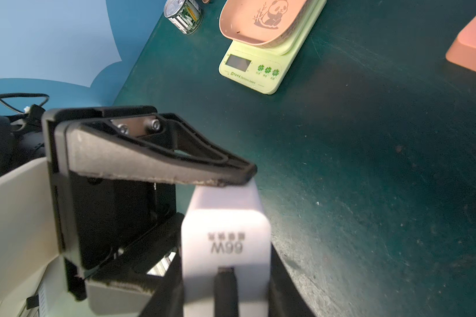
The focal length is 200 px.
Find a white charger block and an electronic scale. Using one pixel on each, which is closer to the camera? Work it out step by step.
White charger block: at (225, 230), depth ≈ 6.5 cm
Electronic scale: at (254, 67), depth ≈ 33.9 cm
Depths: 6.5 < 33.9
Closer to the camera: white charger block
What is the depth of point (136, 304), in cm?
6.5
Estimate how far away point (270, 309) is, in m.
0.070
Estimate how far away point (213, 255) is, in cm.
6.6
